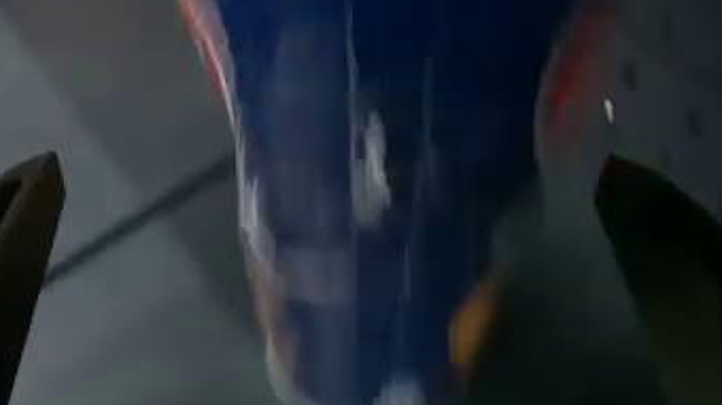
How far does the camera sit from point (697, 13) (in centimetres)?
22.8

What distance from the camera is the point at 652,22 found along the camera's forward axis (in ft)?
0.792

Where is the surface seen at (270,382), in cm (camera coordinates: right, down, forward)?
(-3.0, 5.8, 22.5)

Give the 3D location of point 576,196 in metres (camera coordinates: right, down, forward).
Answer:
(0.076, -0.002, 0.265)

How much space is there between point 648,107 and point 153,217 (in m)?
0.182

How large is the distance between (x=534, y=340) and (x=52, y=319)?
0.163 meters

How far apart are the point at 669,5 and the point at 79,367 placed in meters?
0.224

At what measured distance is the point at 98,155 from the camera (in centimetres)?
27.3

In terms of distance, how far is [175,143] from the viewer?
277 mm

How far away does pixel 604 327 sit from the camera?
238 millimetres

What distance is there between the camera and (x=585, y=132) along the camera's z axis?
0.914 ft

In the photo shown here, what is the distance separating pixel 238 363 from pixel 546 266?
0.110 m

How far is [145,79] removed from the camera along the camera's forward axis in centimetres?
29.5

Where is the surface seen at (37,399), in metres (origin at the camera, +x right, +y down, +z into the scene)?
(-0.106, 0.065, 0.219)

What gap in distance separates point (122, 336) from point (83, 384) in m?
0.020

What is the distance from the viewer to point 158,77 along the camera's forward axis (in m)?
0.296

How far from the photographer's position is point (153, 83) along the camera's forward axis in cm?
29.3

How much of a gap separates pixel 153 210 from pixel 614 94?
0.575 ft
